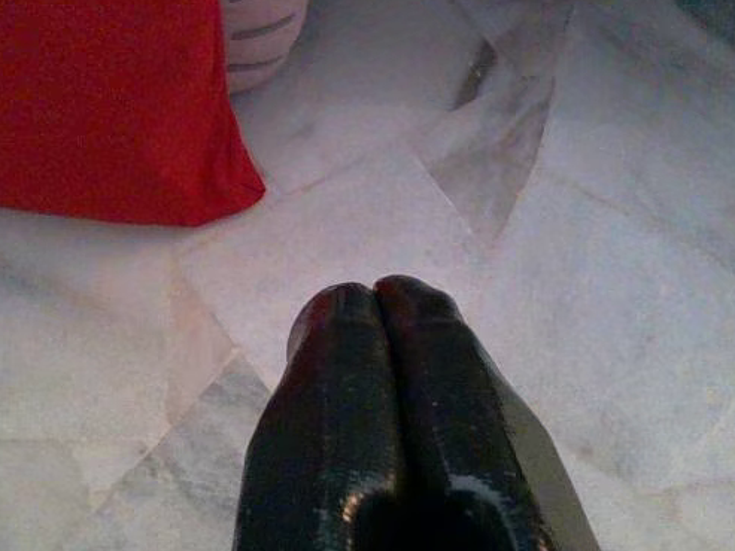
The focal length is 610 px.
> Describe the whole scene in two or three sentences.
The camera looks down at a pale, marble-like floor made of irregular pieces with grey and beige veining. A plain red fabric item, which looks like a cushion, lies at the upper left, with part of a pale, rounded item with dark stripes behind it. The gripper's two black fingers reach in from the bottom of the view, pressed together.
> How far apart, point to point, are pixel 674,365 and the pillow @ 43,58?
It comes to 71.7 cm.
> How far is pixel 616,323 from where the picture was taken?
That's 71.4 cm.
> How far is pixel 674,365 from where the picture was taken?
Around 71.5 cm.
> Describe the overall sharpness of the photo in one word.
Soft
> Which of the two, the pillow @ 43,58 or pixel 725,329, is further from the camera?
The farther one is pixel 725,329.
